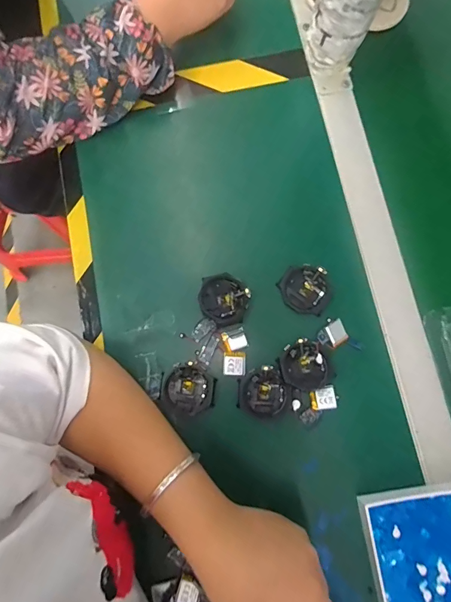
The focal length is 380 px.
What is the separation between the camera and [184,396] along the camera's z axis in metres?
0.38

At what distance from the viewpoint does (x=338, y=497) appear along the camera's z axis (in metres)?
0.36

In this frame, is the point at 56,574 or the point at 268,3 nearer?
the point at 56,574

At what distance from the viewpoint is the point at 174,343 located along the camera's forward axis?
387mm

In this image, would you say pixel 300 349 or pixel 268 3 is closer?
pixel 300 349

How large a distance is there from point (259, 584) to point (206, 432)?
137 mm

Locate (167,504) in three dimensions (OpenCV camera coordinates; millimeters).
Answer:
(-43, 150, 282)

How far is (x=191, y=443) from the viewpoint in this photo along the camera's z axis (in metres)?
0.37

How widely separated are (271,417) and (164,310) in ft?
0.49

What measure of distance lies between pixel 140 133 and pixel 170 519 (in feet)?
1.27

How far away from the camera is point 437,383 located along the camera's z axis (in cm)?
37.5

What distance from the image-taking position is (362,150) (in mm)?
425

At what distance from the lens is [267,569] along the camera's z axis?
0.828 feet

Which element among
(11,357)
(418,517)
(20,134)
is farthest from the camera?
(20,134)

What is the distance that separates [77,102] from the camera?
399 millimetres

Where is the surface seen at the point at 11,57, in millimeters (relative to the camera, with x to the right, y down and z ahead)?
(-206, -233, 365)

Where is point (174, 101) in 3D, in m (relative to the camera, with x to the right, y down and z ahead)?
(-0.060, -0.232, 0.444)

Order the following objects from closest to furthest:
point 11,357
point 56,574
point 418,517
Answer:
1. point 56,574
2. point 11,357
3. point 418,517

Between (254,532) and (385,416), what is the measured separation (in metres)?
0.18

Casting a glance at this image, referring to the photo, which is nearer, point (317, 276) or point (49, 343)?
point (49, 343)

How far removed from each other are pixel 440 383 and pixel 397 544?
15.4 cm

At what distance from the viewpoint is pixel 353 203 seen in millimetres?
416
